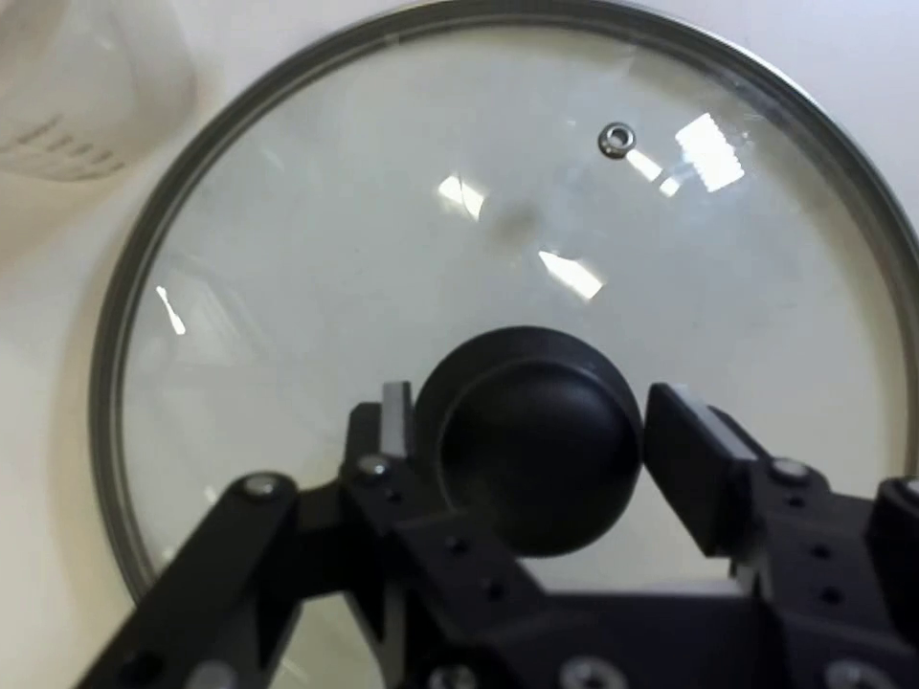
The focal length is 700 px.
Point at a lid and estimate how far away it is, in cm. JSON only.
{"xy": [546, 166], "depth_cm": 20.9}
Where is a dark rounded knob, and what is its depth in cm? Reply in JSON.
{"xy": [525, 417], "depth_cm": 14.9}
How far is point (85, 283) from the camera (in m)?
0.22
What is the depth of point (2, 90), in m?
0.21
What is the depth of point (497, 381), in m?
0.15
